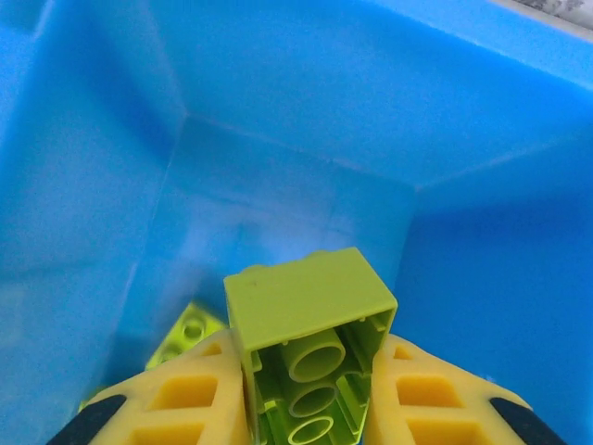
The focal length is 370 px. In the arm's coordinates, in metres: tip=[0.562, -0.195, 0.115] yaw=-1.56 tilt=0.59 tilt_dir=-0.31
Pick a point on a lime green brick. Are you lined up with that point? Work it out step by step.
Lime green brick: at (310, 320)
Where the gripper would land: (306, 359)
Gap right in the picture ≈ -0.005 m
Gap up in the picture ≈ 0.014 m
Picture right, in the arm's axes = (cos(yaw), sin(yaw)) = (cos(-1.56), sin(-1.56)) = (0.011, -1.000)
Picture up, in the arm's axes = (-sin(yaw), cos(yaw)) = (1.000, 0.011)
Move = gap right × picture right + gap up × picture up = -0.005 × (0.011, -1.000) + 0.014 × (1.000, 0.011) = (0.014, 0.005) m
New position = tip + move = (0.562, -0.195) + (0.014, 0.005) = (0.576, -0.190) m
Distance to move = √(0.014² + 0.005²) = 0.015 m
Lined up (within 0.02 m)? 0.015 < 0.02, so yes
